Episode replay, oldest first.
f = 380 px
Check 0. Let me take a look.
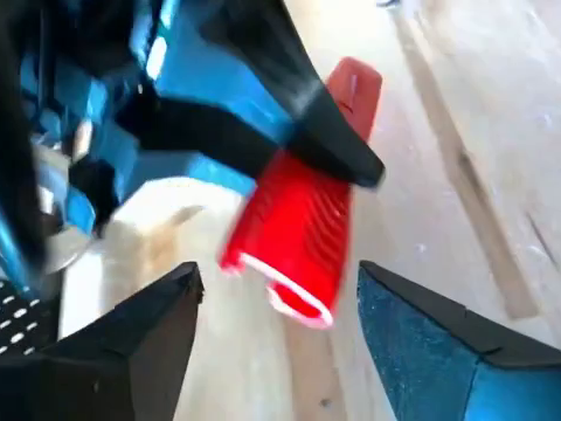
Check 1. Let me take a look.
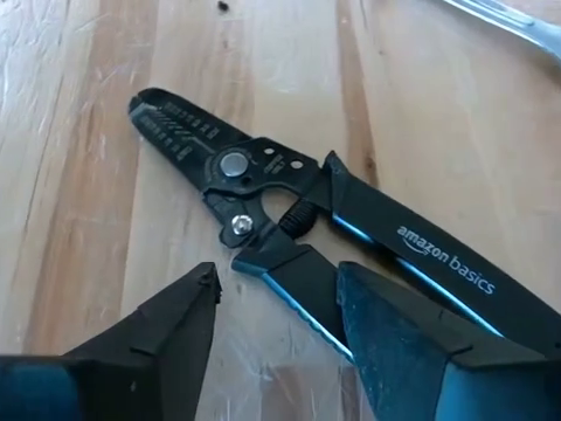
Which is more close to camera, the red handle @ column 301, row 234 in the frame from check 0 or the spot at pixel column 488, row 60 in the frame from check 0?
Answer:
The red handle @ column 301, row 234 in the frame from check 0 is in front.
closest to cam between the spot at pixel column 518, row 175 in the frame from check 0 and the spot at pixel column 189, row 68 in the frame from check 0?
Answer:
The spot at pixel column 189, row 68 in the frame from check 0.
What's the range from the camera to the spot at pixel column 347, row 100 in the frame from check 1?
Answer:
Roughly 13.5 cm from the viewpoint.
